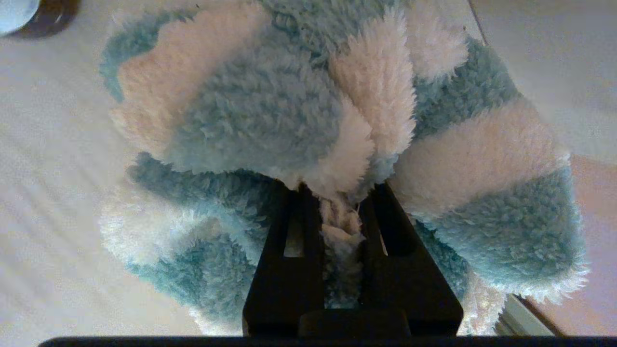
[request] Pixel (551, 111) and pixel (82, 256): which one is nearer to the camera?
1: pixel (551, 111)
2: pixel (82, 256)
[reply] 1
